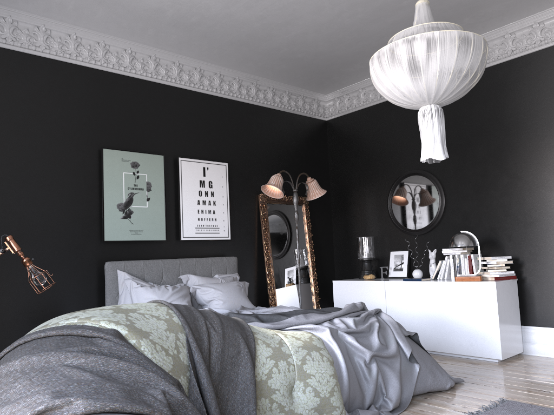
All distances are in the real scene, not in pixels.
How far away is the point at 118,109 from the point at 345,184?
3.71m

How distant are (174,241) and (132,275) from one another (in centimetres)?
76

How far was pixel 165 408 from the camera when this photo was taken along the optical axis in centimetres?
85

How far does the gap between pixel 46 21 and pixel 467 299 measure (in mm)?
5549

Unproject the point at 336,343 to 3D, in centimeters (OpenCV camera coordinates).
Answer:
(47, 99, 377)

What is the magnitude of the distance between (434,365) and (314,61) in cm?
423

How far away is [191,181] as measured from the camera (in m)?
6.18

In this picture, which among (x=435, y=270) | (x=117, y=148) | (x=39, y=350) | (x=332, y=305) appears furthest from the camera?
(x=332, y=305)

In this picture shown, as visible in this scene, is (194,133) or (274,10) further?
(194,133)

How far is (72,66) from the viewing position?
5.35m

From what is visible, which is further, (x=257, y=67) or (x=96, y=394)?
(x=257, y=67)

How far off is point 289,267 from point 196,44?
331 cm

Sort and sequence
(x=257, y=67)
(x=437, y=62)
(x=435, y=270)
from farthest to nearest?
(x=257, y=67) > (x=435, y=270) > (x=437, y=62)

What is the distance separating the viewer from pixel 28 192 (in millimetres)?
4935

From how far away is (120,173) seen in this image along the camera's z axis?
5.55 meters

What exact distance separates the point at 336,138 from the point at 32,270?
518 cm

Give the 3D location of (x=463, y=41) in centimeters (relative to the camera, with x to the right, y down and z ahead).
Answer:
(115, -108, 295)

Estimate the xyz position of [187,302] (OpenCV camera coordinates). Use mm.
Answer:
(-969, 923, 5189)

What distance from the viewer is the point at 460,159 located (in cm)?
628

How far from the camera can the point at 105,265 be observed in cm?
526

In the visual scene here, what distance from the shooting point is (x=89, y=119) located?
214 inches

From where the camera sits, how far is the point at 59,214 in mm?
5117

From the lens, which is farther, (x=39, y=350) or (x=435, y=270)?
(x=435, y=270)
